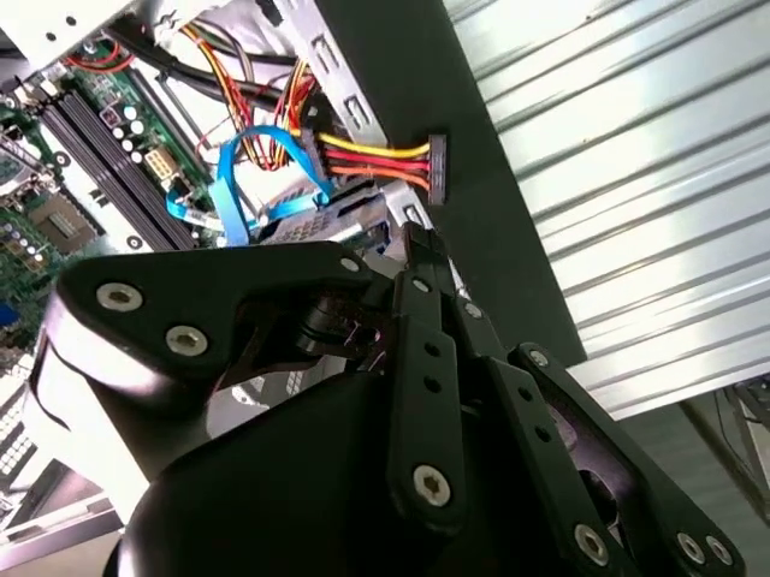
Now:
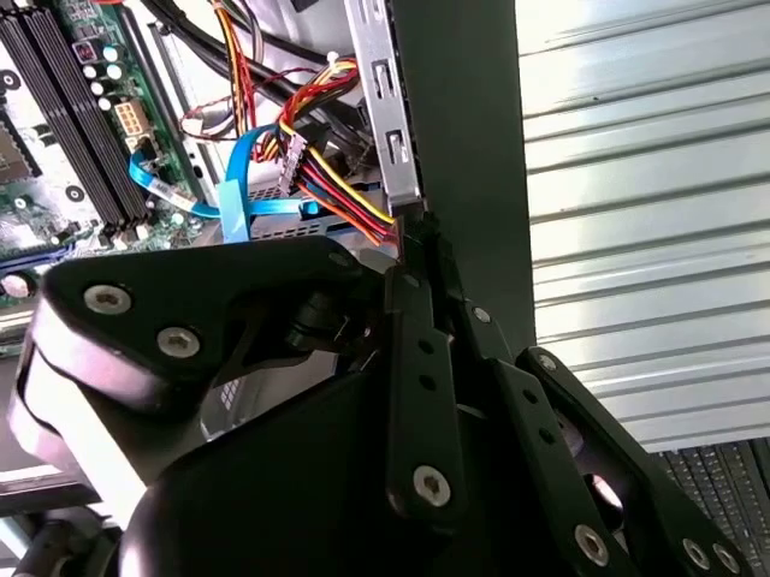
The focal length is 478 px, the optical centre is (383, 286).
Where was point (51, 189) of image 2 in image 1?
[115, 243]
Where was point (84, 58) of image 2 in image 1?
[111, 122]
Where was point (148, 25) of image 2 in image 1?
[155, 79]
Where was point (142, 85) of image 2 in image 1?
[163, 133]
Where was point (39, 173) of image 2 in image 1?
[102, 232]
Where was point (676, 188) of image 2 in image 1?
[704, 83]
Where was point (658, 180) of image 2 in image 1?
[680, 81]
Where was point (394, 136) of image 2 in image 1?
[351, 102]
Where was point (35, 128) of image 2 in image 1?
[90, 193]
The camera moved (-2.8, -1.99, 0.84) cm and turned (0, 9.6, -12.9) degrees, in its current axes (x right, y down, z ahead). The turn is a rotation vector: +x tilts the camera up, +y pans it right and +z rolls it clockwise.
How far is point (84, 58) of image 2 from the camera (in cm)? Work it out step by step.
Same point in image 1: (111, 122)
Lens distortion: small
With the camera's turn undone = (111, 122) rotated by (0, -9.6, 12.9) degrees = (45, 31)
Disparity in x = 45 - 84 = -39 px
Pixels from centre = 45 - 383 = -338 px
Depth = (focal length * move right - pixels from centre * move ahead) / disparity = (478 * (-2.8) - (-338) * 0.84) / (-39) = (-1338.4 - (-283.92)) / (-39) = -1054.48 / (-39) = 27.0 cm
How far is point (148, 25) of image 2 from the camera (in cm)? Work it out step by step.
Same point in image 1: (155, 79)
Lens distortion: small
With the camera's turn undone = (155, 79) rotated by (0, -9.6, 12.9) degrees = (108, 0)
Disparity in x = 108 - 148 = -40 px
Pixels from centre = 108 - 383 = -275 px
Depth = (focal length * move right - pixels from centre * move ahead) / disparity = (478 * (-2.8) - (-275) * 0.84) / (-40) = (-1338.4 - (-231)) / (-40) = -1107.4 / (-40) = 27.7 cm
